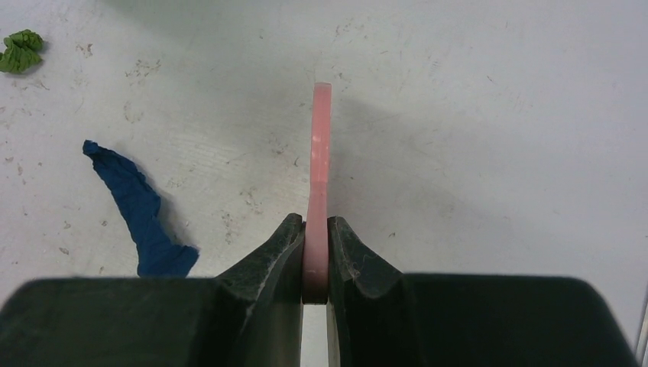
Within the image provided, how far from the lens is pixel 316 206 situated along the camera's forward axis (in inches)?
5.62

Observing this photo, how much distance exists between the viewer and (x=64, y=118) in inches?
13.18

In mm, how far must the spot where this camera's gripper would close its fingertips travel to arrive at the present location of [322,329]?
177

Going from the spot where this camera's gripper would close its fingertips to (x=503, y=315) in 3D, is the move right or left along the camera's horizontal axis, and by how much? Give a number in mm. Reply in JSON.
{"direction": "right", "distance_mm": 20}

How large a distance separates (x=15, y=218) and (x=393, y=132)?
375mm

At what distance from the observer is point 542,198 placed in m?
0.300

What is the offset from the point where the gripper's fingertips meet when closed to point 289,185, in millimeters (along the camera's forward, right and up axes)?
(163, -27, 16)

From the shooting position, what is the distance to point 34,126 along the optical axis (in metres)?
0.335

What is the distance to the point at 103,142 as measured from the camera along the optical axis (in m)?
0.328

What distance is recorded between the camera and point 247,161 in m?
0.318

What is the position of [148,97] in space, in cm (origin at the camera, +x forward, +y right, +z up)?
(33.5, -17.6, 8.7)

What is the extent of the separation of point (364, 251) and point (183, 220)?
0.839ft

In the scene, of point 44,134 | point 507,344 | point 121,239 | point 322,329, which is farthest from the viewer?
point 44,134

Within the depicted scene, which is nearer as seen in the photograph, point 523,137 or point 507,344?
point 507,344

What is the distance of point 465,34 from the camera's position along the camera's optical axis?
0.332m

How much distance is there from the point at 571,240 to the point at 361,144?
0.675 feet

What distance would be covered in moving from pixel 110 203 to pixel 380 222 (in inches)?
10.14

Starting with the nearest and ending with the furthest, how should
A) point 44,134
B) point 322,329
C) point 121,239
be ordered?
point 322,329 → point 121,239 → point 44,134

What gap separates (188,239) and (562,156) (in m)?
0.356

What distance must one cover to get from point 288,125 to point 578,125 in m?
0.275

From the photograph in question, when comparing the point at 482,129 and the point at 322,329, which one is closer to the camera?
the point at 322,329

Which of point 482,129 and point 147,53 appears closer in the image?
point 482,129

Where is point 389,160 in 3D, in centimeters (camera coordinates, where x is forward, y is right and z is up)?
(31.2, 6.4, 2.1)

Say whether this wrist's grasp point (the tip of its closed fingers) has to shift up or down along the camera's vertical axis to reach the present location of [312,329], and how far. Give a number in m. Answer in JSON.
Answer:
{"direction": "down", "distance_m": 0.110}

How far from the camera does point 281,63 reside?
1.098 feet

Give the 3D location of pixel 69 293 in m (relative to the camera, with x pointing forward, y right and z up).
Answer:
(0.031, -0.024, -0.011)

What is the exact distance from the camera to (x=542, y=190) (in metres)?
0.301
